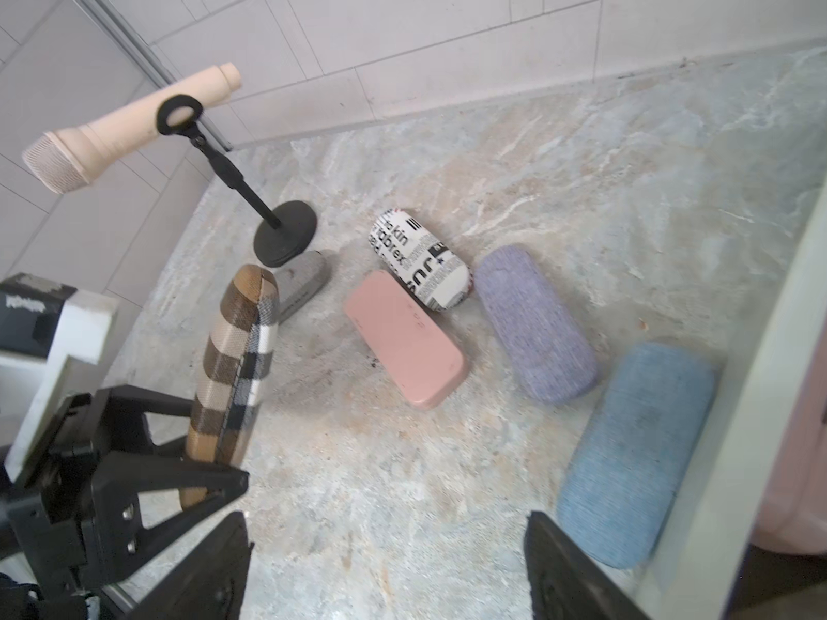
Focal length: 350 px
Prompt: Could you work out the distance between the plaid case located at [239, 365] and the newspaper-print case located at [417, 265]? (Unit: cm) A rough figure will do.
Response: roughly 24 cm

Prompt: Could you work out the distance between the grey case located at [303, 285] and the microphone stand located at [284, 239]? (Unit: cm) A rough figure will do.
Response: roughly 12 cm

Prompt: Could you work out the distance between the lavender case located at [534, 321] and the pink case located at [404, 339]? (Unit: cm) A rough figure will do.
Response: roughly 13 cm

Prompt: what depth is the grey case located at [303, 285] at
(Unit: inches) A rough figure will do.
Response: 19 in, roughly.

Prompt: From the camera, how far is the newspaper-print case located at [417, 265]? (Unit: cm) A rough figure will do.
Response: 39 cm.

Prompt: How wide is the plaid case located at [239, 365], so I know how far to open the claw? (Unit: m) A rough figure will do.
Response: 0.04 m wide.

